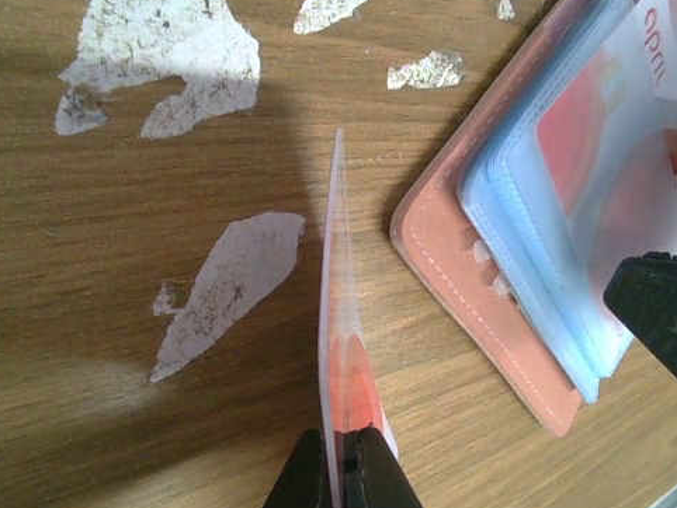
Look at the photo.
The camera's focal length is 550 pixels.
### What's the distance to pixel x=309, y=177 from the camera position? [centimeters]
10.0cm

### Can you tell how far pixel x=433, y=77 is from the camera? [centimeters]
11.1cm

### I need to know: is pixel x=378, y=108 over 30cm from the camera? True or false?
false

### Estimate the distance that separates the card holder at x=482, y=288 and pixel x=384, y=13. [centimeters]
6.4cm

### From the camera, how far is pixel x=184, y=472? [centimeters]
10.0cm

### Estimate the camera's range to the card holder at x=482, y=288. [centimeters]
12.9cm

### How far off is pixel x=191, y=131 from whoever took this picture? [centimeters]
8.6cm

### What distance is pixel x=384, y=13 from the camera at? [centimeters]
10.0cm

